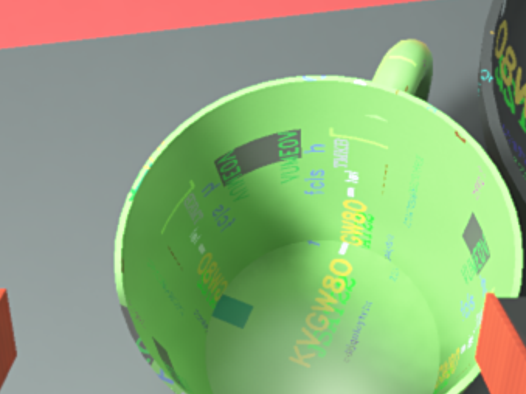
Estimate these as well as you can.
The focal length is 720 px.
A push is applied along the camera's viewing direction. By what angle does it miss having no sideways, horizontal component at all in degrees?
29
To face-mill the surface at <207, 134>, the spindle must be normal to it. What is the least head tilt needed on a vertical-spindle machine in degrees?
89
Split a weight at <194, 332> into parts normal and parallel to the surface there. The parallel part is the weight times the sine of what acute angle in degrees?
84
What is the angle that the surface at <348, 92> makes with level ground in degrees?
89
